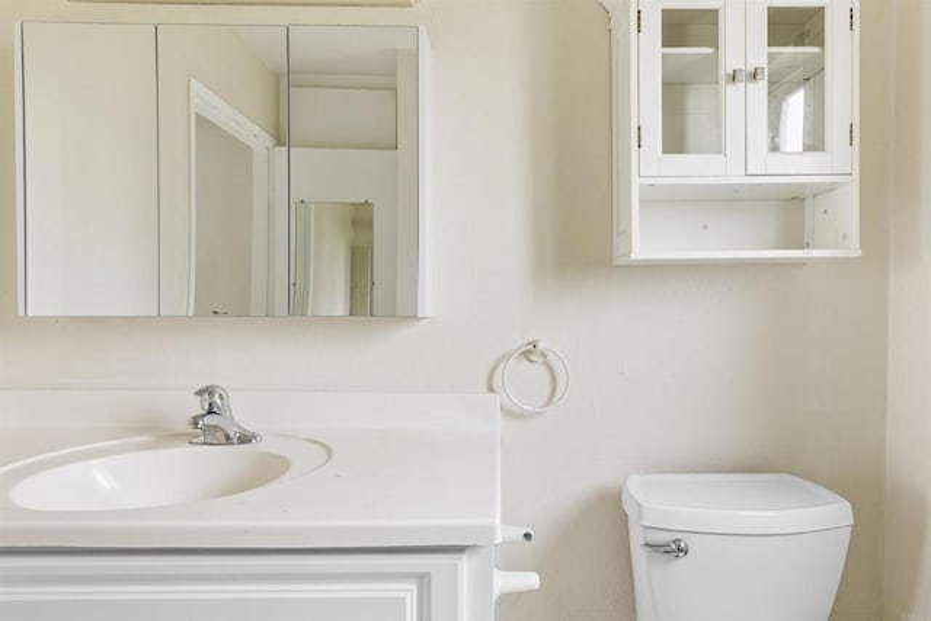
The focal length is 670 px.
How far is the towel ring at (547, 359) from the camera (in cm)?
138.7
